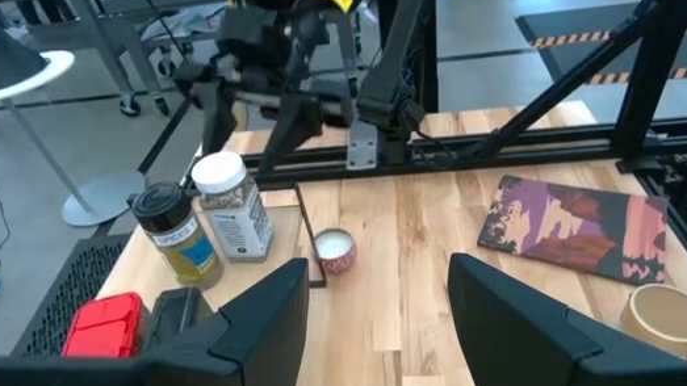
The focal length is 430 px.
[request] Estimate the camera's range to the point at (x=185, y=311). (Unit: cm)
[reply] 29.2cm
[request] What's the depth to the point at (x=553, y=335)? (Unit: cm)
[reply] 6.5cm
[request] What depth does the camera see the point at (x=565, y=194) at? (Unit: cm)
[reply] 63.2cm
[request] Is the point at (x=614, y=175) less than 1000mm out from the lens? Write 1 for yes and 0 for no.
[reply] 1
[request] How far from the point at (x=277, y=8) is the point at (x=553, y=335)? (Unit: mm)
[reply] 425mm
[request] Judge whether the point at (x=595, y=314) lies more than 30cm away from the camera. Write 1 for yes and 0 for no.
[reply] 1
